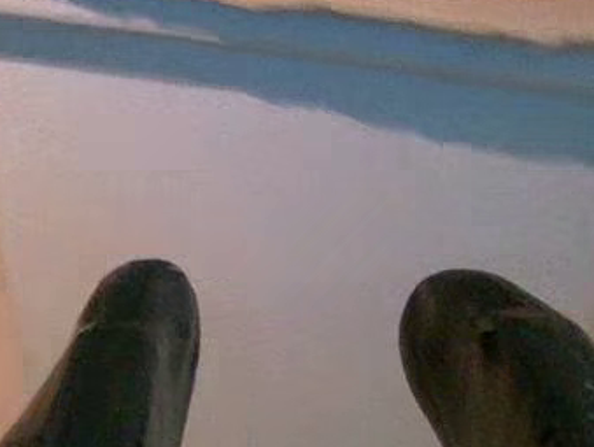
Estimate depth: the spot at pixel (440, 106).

20 inches

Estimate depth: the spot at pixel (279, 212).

23 inches

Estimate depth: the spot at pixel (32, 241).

28 inches

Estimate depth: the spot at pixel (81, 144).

24 inches

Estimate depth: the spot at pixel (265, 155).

22 inches

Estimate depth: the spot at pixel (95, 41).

22 inches

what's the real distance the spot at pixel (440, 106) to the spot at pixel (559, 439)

18 inches

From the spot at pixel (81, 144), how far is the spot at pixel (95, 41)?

4 inches

